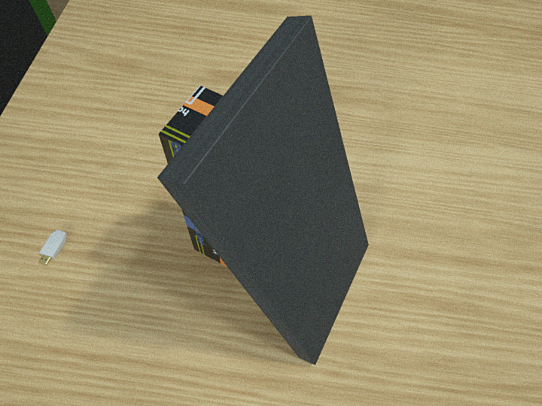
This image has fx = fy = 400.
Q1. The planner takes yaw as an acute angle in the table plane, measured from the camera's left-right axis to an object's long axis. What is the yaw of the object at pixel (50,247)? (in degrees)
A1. 73

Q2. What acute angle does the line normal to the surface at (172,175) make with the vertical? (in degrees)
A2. 24

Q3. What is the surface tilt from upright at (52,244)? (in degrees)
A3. 90

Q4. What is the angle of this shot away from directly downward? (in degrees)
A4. 29

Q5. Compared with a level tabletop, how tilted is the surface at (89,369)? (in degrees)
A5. 0

